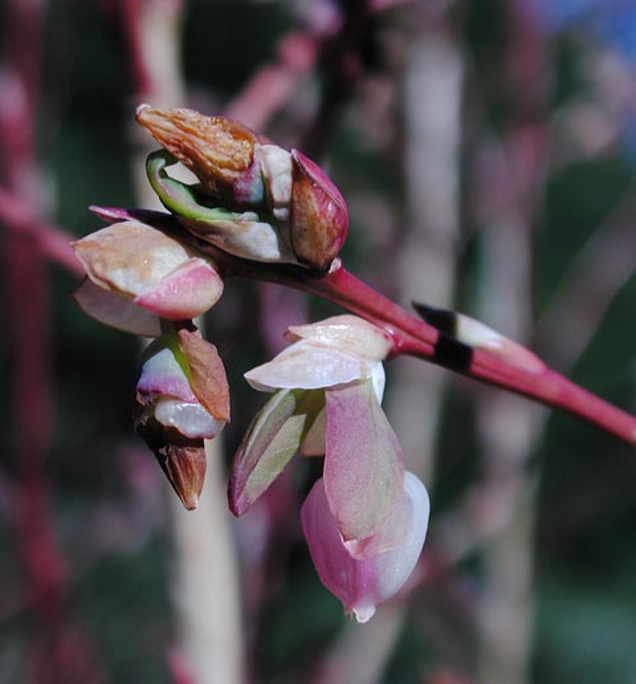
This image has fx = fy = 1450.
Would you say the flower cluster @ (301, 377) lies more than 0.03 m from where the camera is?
yes
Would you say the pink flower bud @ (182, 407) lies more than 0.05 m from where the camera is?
yes
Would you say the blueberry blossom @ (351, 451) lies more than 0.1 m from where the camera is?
no
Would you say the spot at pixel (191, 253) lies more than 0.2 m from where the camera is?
no
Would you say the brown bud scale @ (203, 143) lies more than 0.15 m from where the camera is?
no
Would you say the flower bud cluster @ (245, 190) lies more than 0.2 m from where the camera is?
no
